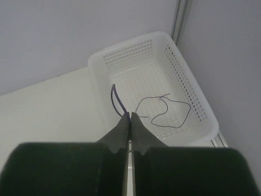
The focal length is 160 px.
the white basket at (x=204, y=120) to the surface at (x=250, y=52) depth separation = 10.3 centimetres.
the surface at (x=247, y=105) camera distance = 36.3 centimetres.
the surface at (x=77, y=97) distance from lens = 56.5 centimetres.
